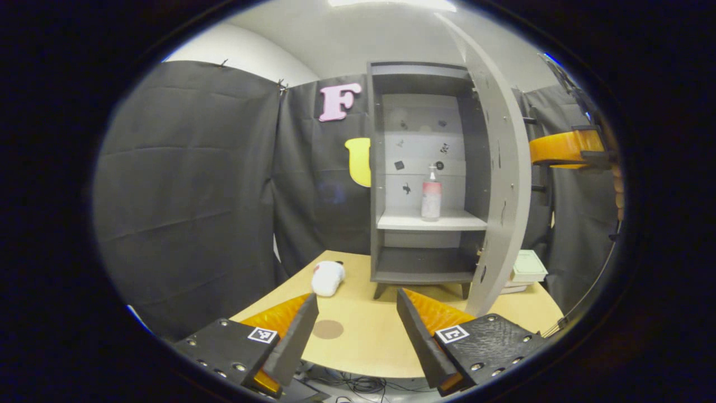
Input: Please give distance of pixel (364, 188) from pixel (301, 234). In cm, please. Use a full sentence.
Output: Measured in 3D, the distance from pixel (364, 188) to pixel (301, 234) is 54.9 centimeters.
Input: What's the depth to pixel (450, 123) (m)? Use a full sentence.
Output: Measured from the camera, pixel (450, 123) is 0.676 meters away.
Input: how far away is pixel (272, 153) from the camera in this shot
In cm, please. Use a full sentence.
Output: Pixel (272, 153) appears at a camera distance of 109.1 centimeters.
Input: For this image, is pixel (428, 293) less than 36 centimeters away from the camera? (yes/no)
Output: No
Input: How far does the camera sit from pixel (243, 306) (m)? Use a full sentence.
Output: The range from the camera to pixel (243, 306) is 0.781 meters.
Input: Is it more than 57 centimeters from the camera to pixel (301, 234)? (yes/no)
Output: Yes
